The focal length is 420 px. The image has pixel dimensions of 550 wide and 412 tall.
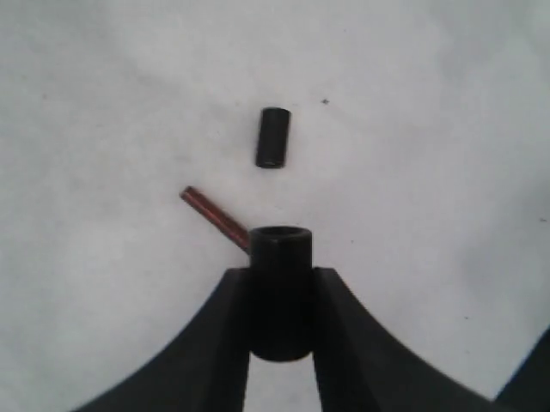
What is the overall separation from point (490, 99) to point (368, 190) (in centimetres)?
12.5

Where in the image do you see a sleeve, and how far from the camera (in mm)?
(280,292), 104 mm

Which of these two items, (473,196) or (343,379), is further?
(473,196)

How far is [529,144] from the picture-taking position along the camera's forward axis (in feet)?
1.07

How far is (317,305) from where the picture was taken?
102mm

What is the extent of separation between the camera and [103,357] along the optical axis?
0.711ft

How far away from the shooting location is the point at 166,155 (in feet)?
0.77

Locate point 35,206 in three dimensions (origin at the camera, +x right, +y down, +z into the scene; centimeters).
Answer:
(-11.9, 0.9, 21.3)

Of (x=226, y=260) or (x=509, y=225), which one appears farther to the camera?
(x=509, y=225)

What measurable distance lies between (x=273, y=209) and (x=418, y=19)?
0.17 meters

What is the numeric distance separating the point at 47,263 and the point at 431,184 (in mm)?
238

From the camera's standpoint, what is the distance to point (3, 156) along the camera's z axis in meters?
0.21

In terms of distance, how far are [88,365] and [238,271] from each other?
0.15 m

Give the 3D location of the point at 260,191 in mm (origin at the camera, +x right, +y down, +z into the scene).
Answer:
(-9, 3, 252)

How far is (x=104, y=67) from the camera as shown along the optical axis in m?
0.23

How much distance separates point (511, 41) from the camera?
1.071ft

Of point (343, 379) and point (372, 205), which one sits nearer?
point (343, 379)

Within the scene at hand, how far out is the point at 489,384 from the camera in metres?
0.30
